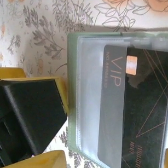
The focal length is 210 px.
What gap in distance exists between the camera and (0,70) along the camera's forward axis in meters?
0.26

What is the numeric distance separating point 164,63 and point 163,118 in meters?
0.03

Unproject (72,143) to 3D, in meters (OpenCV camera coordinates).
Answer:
(-0.010, 0.056, 0.208)

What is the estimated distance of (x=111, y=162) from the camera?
0.529 feet

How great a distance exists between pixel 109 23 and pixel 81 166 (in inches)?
5.08

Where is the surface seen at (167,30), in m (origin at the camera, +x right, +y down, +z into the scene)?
(0.047, -0.031, 0.116)

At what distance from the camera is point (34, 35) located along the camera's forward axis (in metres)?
0.26

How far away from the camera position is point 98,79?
0.548ft

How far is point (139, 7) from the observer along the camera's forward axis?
131mm

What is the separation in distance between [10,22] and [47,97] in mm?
200

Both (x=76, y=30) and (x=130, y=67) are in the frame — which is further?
(x=76, y=30)

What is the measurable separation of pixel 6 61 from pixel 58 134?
0.573 ft

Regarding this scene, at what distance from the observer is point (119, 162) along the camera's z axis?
6.05 inches

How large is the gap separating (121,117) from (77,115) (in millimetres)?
59

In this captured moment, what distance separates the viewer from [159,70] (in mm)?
117

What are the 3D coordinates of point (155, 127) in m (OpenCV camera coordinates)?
(0.042, 0.026, 0.123)

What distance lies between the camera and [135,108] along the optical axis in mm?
135

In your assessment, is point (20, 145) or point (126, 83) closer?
point (126, 83)

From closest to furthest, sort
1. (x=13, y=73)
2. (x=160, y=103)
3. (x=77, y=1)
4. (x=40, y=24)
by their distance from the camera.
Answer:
1. (x=160, y=103)
2. (x=77, y=1)
3. (x=40, y=24)
4. (x=13, y=73)

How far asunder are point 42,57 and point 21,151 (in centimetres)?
11.5

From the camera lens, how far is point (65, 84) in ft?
0.69

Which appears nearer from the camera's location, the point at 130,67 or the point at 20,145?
the point at 130,67

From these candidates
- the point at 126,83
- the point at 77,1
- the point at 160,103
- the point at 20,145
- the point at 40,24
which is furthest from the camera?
the point at 40,24
